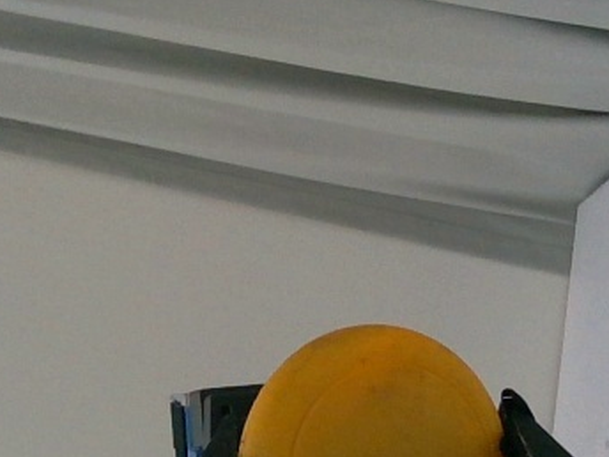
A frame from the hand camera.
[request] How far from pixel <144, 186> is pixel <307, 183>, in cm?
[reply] 20 cm.
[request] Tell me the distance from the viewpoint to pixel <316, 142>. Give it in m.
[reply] 0.79 m.
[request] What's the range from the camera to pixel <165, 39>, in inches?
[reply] 25 in.
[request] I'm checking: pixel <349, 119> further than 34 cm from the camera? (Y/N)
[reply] Y.
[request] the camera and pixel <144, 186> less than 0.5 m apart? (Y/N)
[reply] N.
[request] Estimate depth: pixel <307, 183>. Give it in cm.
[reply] 88 cm.
